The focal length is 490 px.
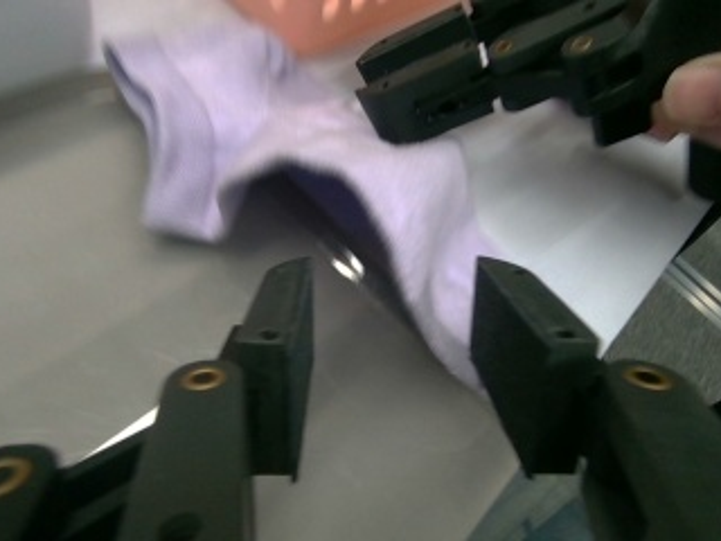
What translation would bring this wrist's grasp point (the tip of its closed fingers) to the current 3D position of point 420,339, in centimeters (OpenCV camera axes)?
(1.1, 1.3, 2.7)

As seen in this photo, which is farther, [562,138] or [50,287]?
[562,138]

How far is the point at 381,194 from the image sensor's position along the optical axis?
0.104m

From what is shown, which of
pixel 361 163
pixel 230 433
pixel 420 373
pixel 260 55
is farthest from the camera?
pixel 260 55

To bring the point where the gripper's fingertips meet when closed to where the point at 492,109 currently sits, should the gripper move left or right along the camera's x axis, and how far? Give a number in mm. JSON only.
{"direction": "right", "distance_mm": 34}

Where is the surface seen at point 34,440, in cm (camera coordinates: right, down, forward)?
(-7.1, 3.7, 10.4)

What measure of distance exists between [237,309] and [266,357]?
0.066 m

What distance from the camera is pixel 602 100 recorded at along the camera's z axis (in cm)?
11.6

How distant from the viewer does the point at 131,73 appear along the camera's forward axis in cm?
13.7

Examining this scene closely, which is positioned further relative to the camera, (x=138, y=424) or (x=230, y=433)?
(x=138, y=424)

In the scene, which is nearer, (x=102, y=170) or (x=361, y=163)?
(x=361, y=163)

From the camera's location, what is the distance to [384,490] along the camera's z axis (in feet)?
0.382

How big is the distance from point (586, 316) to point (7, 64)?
7.53 inches

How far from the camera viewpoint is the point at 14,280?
0.119 meters

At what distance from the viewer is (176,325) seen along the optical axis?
0.124m

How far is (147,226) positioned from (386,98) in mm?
80

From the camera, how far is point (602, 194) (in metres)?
0.194

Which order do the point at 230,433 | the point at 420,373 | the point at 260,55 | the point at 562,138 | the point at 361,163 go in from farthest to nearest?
the point at 562,138 > the point at 260,55 > the point at 420,373 > the point at 361,163 > the point at 230,433

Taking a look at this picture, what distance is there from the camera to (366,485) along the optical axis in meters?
0.116

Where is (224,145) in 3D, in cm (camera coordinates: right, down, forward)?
(-3.9, -3.5, 13.6)

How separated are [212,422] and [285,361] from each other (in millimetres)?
14

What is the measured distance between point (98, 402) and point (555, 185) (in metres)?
0.169

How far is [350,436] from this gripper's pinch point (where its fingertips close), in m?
0.037

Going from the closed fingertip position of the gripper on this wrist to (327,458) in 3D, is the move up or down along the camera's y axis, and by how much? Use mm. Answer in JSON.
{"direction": "down", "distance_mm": 39}

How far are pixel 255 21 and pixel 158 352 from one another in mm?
137

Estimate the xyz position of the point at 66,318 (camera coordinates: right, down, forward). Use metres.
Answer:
(-0.073, 0.012, 0.118)

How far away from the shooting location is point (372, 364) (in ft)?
0.436
